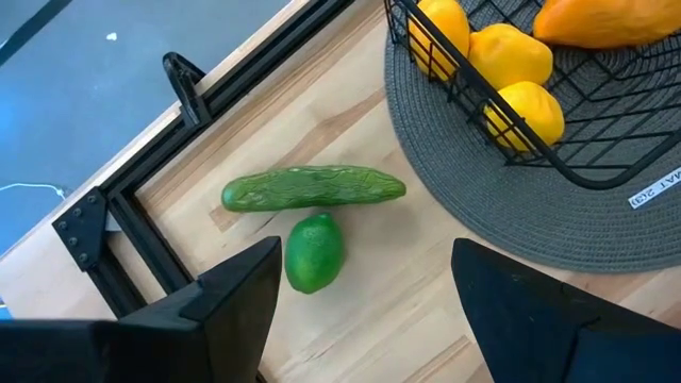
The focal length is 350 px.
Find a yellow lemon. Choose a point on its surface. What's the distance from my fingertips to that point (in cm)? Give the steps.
Where the fingertips would meet: at (374, 254), depth: about 11.0 cm
Yellow lemon: at (512, 57), depth: about 27.0 cm
Ahead = object depth - fingertip depth = 27.0 - 11.0 = 16.0 cm
Right of the fingertips: about 12.4 cm
Down from the fingertips: about -12.7 cm
Distance = sqrt(ahead^2 + right^2 + down^2) = sqrt(16.0^2 + 12.4^2 + (-12.7)^2) = 23.9 cm
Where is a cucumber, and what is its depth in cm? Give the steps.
Position in the image: (301, 186)
Edges: (223, 193), (399, 180)
Size in pixels = sqrt((399 - 223)^2 + (193 - 180)^2) = 176 px
Real size: about 15.6 cm
Distance from the camera = focal length * real size / size in pixels = 350 * 15.6 / 176 = 31.0 cm
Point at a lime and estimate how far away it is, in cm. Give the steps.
Position in the image: (315, 248)
Edges: (298, 222), (328, 283)
Size in pixels = sqrt((328 - 298)^2 + (283 - 222)^2) = 68 px
Real size: about 5.7 cm
Distance from the camera = focal length * real size / size in pixels = 350 * 5.7 / 68 = 29.3 cm
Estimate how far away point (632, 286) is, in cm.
28.5
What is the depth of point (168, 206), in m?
0.35
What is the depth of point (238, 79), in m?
0.33
